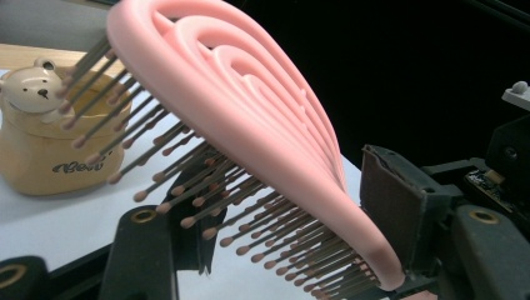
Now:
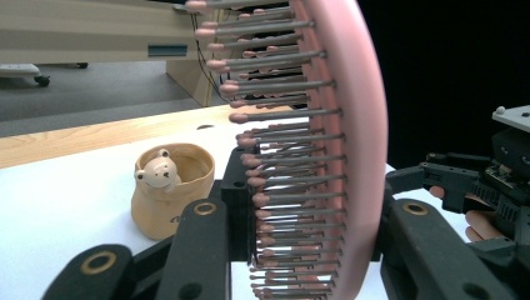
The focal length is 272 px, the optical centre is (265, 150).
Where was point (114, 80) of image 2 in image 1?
[36, 22]
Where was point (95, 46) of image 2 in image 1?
out of view
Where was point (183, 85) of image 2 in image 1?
hidden
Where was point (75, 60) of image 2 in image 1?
out of view
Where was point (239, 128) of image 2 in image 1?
hidden
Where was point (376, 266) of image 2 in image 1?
hidden
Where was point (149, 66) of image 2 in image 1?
[86, 17]
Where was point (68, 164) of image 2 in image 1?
out of view
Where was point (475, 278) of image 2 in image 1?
on the gripper
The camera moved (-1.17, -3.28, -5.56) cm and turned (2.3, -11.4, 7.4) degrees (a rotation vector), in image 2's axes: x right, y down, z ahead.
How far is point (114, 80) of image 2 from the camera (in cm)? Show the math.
In image 1: (36, 22)
Lens distortion: small
Without the rotation = (36, 22) rotated by (-2.3, 11.4, -7.4) degrees = (107, 74)
Disparity in x = 107 − 114 = -7 px, too small to triangulate
Depth ≈ 180.7 cm
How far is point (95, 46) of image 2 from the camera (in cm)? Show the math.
In image 1: out of view, so can't triangulate
Depth ≈ 122.7 cm
